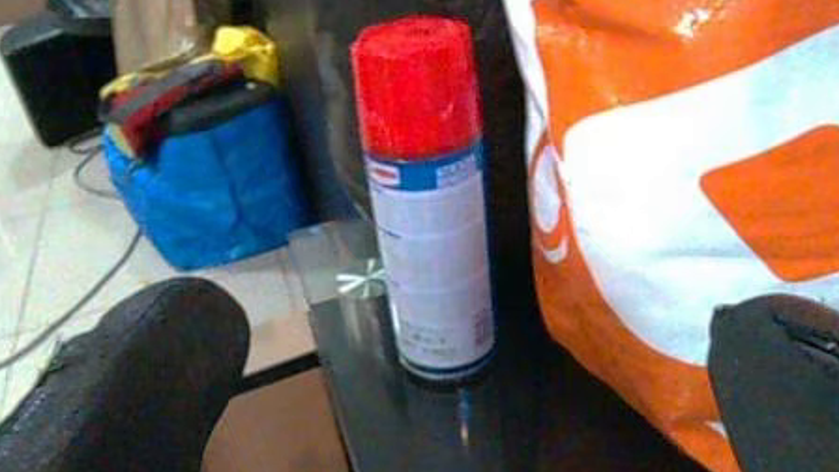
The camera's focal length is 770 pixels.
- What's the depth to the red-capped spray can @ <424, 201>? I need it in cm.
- 37.2 centimetres.
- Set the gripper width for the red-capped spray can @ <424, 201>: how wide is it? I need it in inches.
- 2.3 inches.
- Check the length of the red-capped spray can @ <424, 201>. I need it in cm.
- 19.7 centimetres.
